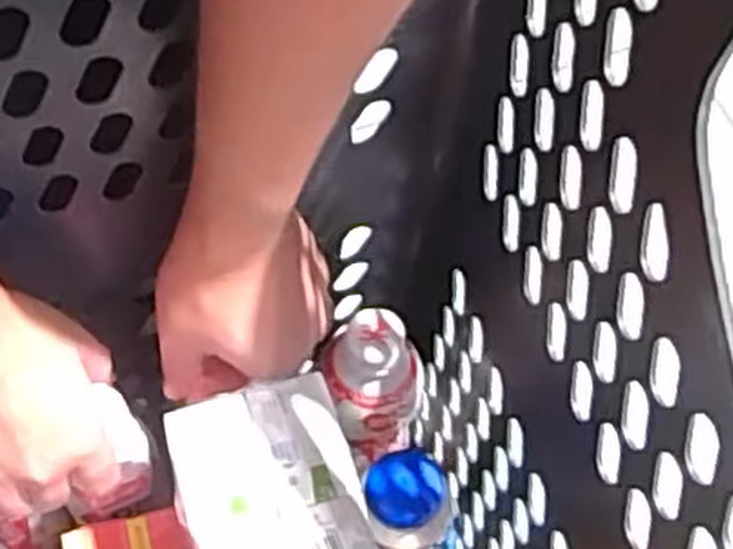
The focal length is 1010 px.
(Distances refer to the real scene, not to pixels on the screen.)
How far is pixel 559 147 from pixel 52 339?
239 mm

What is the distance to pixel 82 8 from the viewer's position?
39.4 centimetres

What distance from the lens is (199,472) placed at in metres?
0.471

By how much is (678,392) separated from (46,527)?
0.413 m

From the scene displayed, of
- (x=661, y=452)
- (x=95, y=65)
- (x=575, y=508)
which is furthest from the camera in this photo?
(x=575, y=508)

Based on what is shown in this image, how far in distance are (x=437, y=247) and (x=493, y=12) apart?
155mm

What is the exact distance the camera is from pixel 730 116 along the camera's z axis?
0.313 meters

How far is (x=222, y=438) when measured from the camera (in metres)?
0.480

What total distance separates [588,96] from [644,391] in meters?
0.111

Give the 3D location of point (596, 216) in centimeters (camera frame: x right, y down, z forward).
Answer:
(8.6, -2.1, 39.8)

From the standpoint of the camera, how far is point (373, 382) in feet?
1.821

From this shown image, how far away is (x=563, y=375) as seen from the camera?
0.446m

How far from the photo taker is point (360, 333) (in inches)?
21.29

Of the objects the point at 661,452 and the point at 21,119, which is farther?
the point at 21,119

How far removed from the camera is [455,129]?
508 mm

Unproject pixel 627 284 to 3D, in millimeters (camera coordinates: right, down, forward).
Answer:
(95, 5, 384)

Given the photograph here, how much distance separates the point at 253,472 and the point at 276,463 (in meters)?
0.011

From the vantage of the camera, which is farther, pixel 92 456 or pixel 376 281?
pixel 376 281

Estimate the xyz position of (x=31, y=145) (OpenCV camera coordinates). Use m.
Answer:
(-0.148, -0.057, 0.441)

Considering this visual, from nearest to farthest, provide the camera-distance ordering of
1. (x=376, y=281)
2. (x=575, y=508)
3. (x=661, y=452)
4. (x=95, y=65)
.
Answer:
(x=661, y=452) → (x=95, y=65) → (x=575, y=508) → (x=376, y=281)

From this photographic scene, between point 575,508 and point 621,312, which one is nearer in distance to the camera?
point 621,312

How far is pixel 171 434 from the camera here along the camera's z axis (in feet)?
1.570

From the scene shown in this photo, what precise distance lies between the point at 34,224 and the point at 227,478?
153mm
